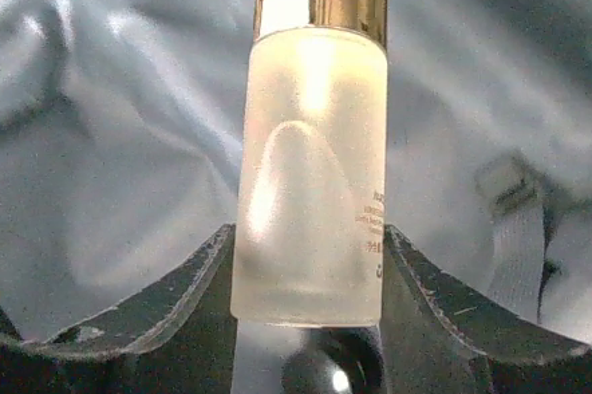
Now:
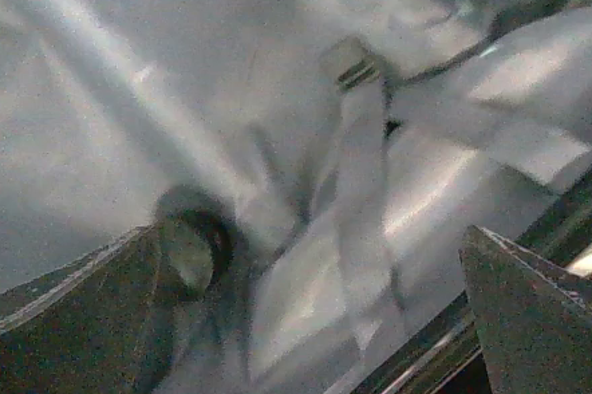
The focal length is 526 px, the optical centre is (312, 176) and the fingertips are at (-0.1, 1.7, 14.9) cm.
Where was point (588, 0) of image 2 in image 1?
out of view
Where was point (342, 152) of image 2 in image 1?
[494, 292]
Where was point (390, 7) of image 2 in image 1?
[551, 124]
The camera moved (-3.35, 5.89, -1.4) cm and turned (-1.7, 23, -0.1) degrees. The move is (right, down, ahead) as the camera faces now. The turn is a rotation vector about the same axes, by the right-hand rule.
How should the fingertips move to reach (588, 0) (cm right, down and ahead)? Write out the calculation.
Same point in image 1: out of view, so can't triangulate
Depth by eye ≈ 26.6 cm
Right of the camera ≈ 14.1 cm
Down from the camera ≈ -9.0 cm
From the fingertips = (right, down, depth) - fingertips = (14.1, -9.0, 26.6) - (-0.1, 1.7, 14.9) = (14.2, -10.7, 11.7) cm
Would the fingertips close on that exact spot? no
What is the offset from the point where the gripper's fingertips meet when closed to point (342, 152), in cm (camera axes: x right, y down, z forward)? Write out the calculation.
Same point in image 1: (494, 292)
Lens distortion: small
With the camera's turn undone = (494, 292) rotated by (1.7, -23, 0.1) degrees = (275, 270)
Shift in y = 270 - 152 = 118 px
Pixels from centre = 270 - 176 = 94 px
Depth = (focal length × move down - pixels from centre × move ahead) / shift = (526 × 5.89 - 94 × (-1.4)) / 118 = (3098.14 - (-131.6)) / 118 = 3229.74 / 118 = 27.4 cm
Right of the camera = (x - centre x) × depth / focal length = (342 - 312) × 27.4 / 526 = 1.6 cm
Down from the camera = (y - centre y) × depth / focal length = (152 - 176) × 27.4 / 526 = -1.3 cm
From the fingertips = (right, down, depth) - fingertips = (1.6, -1.3, 27.4) - (-0.1, 1.7, 14.9) = (1.7, -3.0, 12.5) cm
Would the fingertips close on that exact spot? no
